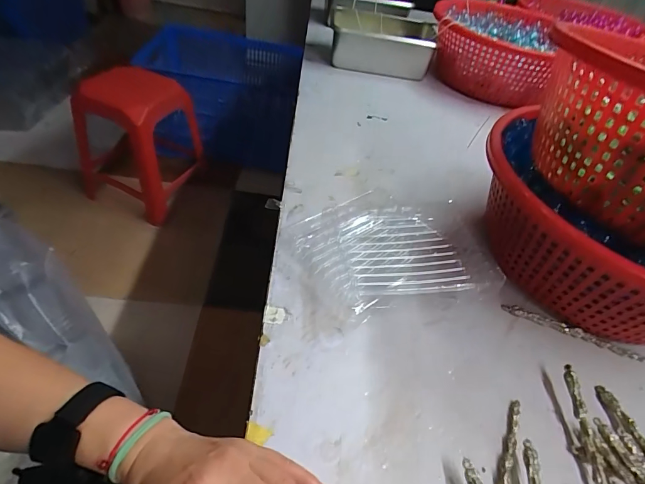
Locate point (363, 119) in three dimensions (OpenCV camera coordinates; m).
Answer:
(0.081, -0.242, 0.737)

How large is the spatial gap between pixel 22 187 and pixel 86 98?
20.10 inches

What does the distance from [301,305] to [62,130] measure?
1.642m

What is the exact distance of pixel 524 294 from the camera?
45.7 cm

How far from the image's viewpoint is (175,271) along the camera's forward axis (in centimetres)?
122.7

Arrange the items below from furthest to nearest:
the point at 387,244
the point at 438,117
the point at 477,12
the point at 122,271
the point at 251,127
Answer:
the point at 251,127 → the point at 122,271 → the point at 477,12 → the point at 438,117 → the point at 387,244

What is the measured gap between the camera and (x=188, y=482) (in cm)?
24.3

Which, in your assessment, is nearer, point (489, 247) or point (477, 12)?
point (489, 247)

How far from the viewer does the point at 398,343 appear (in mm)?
395

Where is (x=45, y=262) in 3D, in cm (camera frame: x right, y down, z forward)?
(-51.6, 3.8, 69.7)

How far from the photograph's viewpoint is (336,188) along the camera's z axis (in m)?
0.562

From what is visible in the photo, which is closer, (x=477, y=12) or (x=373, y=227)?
(x=373, y=227)

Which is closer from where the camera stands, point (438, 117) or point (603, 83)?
point (603, 83)

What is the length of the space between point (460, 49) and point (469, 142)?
24.5 cm

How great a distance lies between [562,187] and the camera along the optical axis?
38.3cm

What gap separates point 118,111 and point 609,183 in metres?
1.204

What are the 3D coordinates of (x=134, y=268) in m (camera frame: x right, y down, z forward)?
(-0.626, 0.087, 1.245)

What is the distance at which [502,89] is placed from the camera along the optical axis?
81.7cm

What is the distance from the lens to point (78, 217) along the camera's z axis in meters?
1.339

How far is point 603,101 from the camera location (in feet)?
1.060

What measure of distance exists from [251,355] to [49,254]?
0.520 metres

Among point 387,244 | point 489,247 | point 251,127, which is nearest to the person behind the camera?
point 387,244

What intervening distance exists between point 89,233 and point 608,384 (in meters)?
1.453
